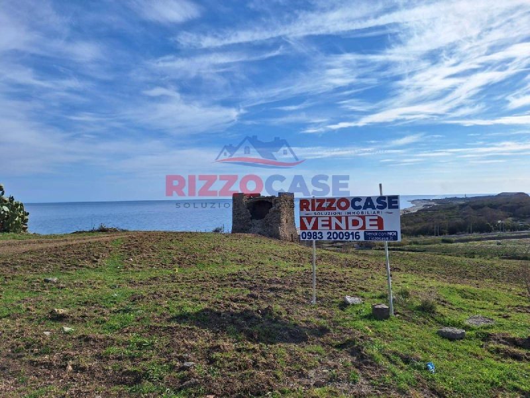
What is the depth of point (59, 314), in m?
7.963
